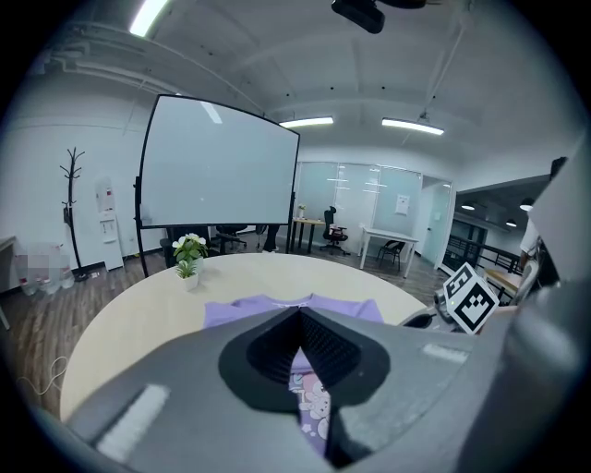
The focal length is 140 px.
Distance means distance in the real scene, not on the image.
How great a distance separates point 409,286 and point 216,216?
2784 millimetres

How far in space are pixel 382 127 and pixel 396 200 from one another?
2.01m

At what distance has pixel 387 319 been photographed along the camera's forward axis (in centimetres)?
31.9

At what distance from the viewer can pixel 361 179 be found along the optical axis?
3.23m

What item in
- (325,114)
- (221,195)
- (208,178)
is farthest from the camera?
(325,114)

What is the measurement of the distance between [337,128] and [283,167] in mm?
3420

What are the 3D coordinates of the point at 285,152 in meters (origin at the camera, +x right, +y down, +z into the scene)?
(-0.096, -0.761, 1.108)

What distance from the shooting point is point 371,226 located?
3303 mm

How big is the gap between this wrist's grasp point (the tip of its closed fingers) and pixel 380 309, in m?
0.39

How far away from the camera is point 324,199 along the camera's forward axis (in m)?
3.67

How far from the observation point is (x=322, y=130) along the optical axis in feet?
11.01

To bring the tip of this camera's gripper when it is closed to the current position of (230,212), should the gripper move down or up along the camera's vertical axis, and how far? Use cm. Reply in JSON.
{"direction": "up", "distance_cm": 25.0}

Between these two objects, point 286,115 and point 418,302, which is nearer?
point 418,302

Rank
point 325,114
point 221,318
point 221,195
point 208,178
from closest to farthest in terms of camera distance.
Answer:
point 221,318
point 208,178
point 221,195
point 325,114

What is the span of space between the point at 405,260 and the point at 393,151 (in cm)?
281.5

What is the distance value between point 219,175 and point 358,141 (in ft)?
12.40

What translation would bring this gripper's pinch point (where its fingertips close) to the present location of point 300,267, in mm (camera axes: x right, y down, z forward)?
(9, 74, 514)

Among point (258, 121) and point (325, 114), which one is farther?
point (325, 114)

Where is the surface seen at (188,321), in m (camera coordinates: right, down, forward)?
(-0.244, 0.187, 0.241)

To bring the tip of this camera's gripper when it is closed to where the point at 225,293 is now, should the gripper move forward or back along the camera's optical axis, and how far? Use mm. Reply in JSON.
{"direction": "forward", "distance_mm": 264}

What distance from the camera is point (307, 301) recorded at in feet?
1.24

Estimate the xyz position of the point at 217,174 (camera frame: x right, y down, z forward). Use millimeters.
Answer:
(-544, -449, 832)

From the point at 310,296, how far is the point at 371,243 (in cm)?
347.1

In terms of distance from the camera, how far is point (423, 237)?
339.1cm

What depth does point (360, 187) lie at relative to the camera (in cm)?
327.2

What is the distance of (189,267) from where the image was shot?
346mm

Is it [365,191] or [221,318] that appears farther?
[365,191]
